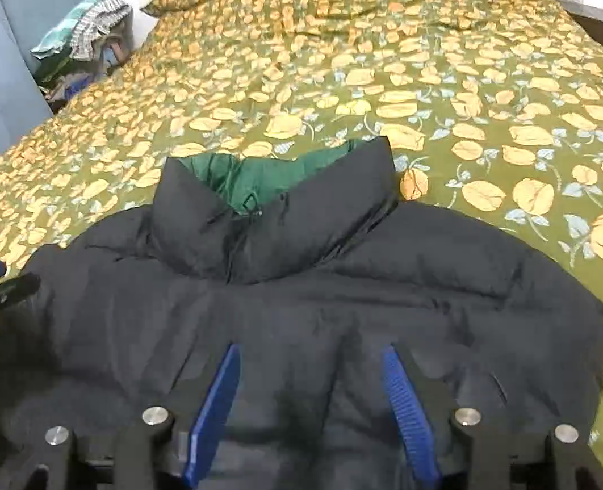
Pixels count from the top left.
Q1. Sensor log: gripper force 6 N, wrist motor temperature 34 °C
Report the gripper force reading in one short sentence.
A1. The gripper force reading is 6 N.

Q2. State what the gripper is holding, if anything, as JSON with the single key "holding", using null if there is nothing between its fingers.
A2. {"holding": null}

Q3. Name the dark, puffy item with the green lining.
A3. A black puffer jacket

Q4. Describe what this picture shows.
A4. A black puffer jacket with a green lining lies on a green, yellow-patterned cloth, with the blue-padded fingers of a gripper in the foreground.

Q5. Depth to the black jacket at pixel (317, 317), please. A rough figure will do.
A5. about 8in

